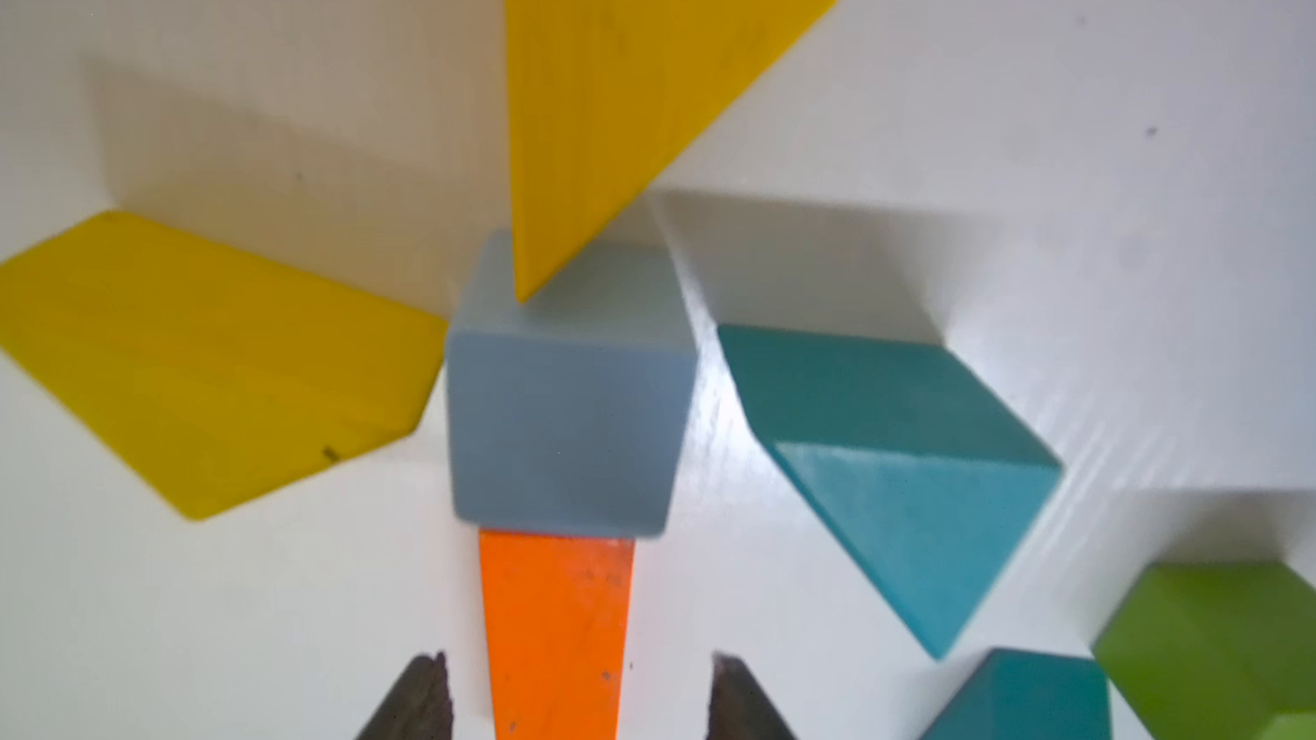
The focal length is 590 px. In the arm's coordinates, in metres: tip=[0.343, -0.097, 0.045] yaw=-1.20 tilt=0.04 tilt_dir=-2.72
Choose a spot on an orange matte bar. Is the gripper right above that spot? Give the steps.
Orange matte bar: pixel (556, 653)
Going straight down, the gripper lands at: (578, 587)
Offset right in the picture ≈ -0.004 m
Offset up in the picture ≈ -0.020 m
Picture right, in the arm's axes = (cos(yaw), sin(yaw)) = (cos(-1.20), sin(-1.20)) = (0.362, -0.932)
Picture up, in the arm's axes = (-sin(yaw), cos(yaw)) = (0.932, 0.362)
Move = offset right · picture right + offset up · picture up = -0.004 · (0.362, -0.932) + (-0.020) · (0.932, 0.362) = (-0.020, -0.004) m
Goal = tip + move = (0.343, -0.097) + (-0.020, -0.004) = (0.323, -0.101) m
Length of the move = √((-0.020)² + (-0.004)²) = 0.02040 m
Lined up (within 0.02 m)? 0.02040 ≥ 0.02, so no
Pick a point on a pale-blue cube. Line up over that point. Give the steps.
Pale-blue cube: pixel (565, 417)
Going straight down, the gripper lands at: (578, 587)
Offset right in the picture ≈ -0.001 m
Offset up in the picture ≈ 0.050 m
Picture right, in the arm's axes = (cos(yaw), sin(yaw)) = (cos(-1.20), sin(-1.20)) = (0.362, -0.932)
Picture up, in the arm's axes = (-sin(yaw), cos(yaw)) = (0.932, 0.362)
Move = offset right · picture right + offset up · picture up = -0.001 · (0.362, -0.932) + 0.050 · (0.932, 0.362) = (0.046, 0.019) m
Goal = tip + move = (0.343, -0.097) + (0.046, 0.019) = (0.389, -0.078) m
Length of the move = √(0.046² + 0.019²) = 0.050 m
Already lined up (within 0.02 m)? 0.050 ≥ 0.02, so no
